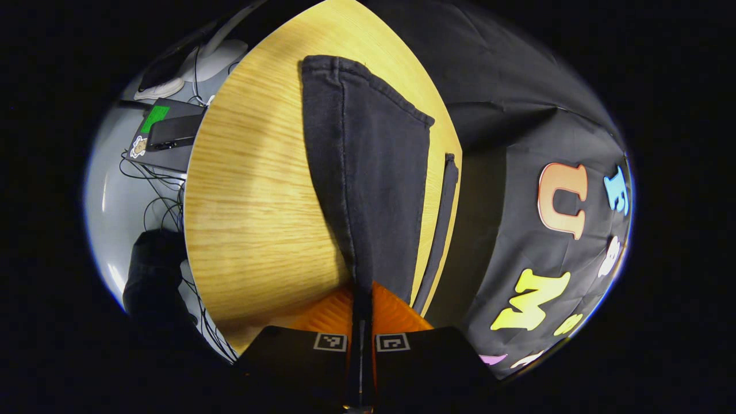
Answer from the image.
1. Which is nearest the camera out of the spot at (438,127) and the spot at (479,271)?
the spot at (438,127)
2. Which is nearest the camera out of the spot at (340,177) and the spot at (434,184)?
the spot at (340,177)
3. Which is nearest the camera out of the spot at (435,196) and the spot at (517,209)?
the spot at (435,196)
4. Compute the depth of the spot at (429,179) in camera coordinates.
approx. 0.268 m
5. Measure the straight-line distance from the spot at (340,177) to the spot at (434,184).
approx. 0.240 m
